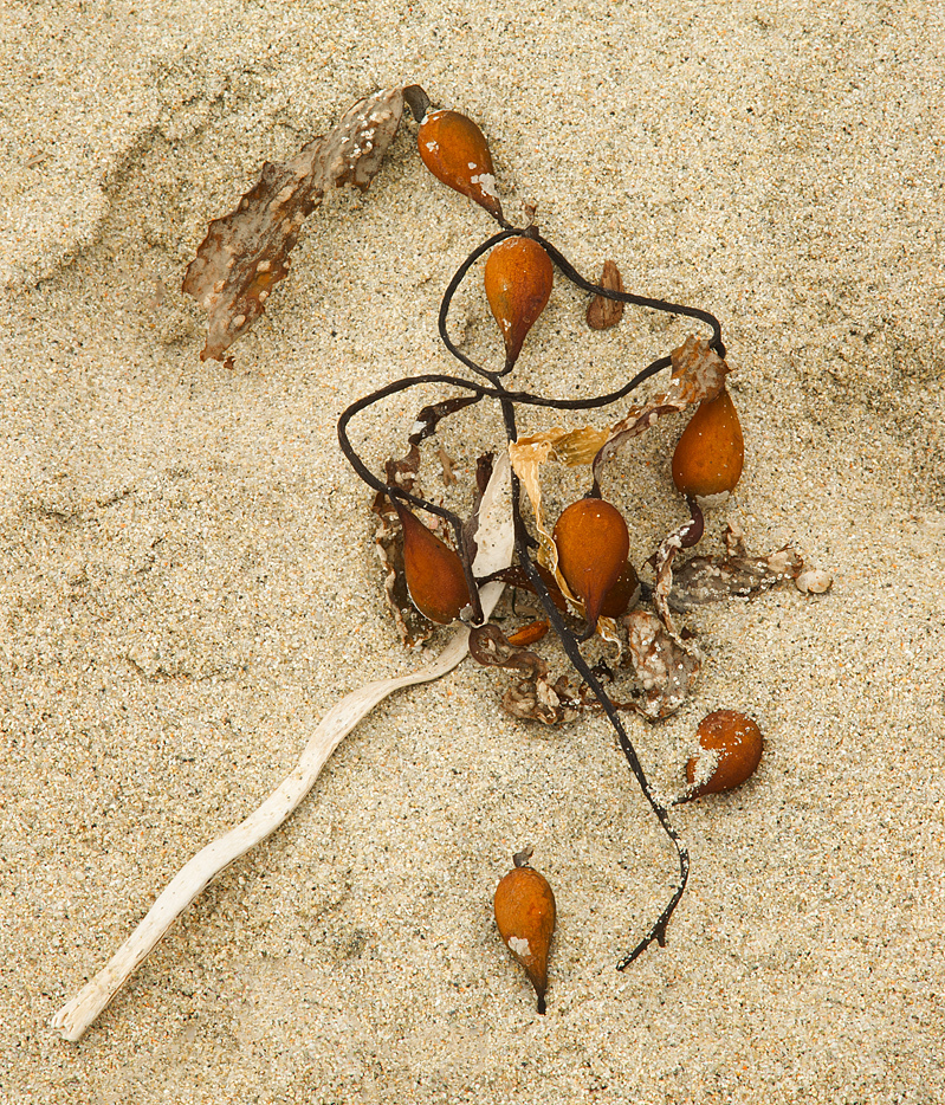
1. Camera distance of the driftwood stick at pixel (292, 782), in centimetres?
38.1
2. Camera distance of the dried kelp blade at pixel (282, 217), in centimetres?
41.7
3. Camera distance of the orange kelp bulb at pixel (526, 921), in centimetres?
36.2
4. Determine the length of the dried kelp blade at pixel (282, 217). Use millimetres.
107
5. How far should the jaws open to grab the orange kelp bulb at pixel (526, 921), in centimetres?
1.7
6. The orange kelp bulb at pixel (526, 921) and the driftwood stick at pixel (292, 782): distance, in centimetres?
8.0
